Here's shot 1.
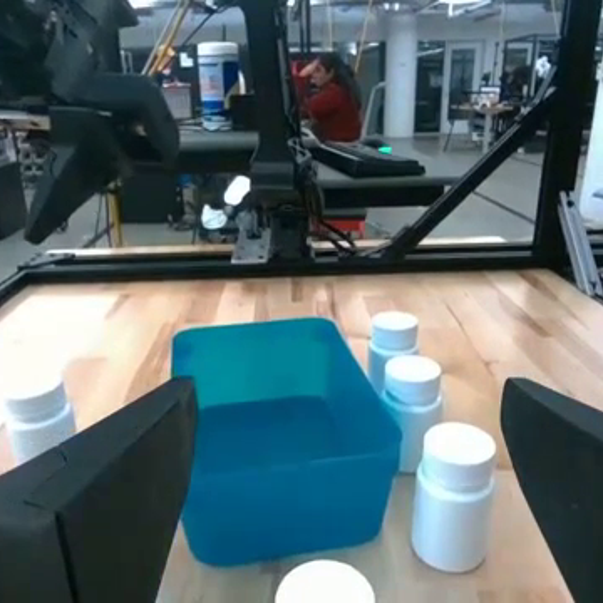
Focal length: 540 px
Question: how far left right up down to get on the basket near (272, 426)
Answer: left: 3.6 centimeters, then down: 18.3 centimeters

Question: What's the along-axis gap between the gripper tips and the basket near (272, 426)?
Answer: about 28.0 centimeters

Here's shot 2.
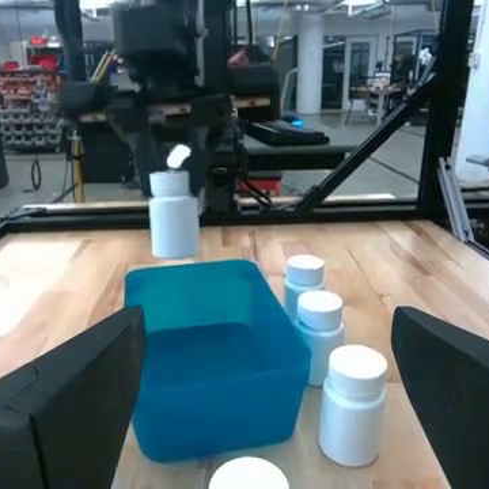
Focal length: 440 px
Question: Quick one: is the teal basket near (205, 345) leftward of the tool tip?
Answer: yes

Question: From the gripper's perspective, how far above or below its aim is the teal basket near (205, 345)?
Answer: down: 18.4 centimeters

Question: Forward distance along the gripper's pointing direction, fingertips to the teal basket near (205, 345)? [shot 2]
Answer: about 28.3 centimeters

